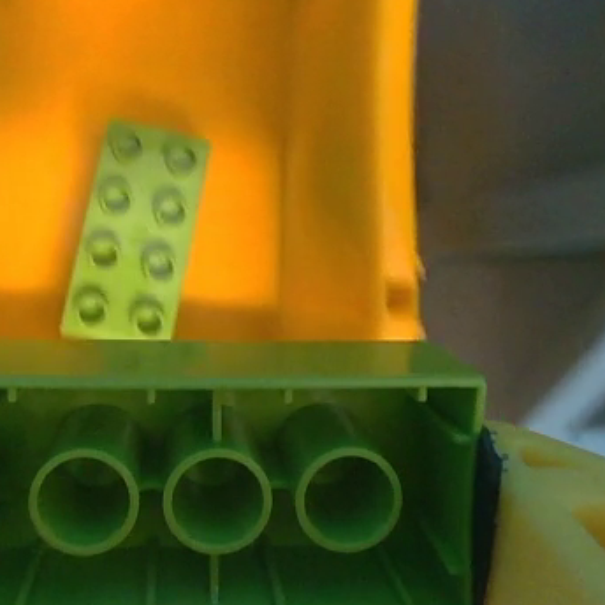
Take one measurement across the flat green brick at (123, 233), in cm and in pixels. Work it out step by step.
Real size ~ 3.1 cm
Edges: (83, 226), (190, 247)
Size in the image = sqrt((190 - 83)**2 + (247 - 226)**2) = 109 px
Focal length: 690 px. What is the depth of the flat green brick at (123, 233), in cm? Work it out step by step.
Depth = focal length * real size / size in the image = 690 * 3.1 / 109 = 19.6 cm
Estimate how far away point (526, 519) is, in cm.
6.9
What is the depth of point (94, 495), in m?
0.081
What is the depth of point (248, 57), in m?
0.227
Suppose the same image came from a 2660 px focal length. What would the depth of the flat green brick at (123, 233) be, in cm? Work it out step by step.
Depth = focal length * real size / size in the image = 2660 * 3.1 / 109 = 75.7 cm
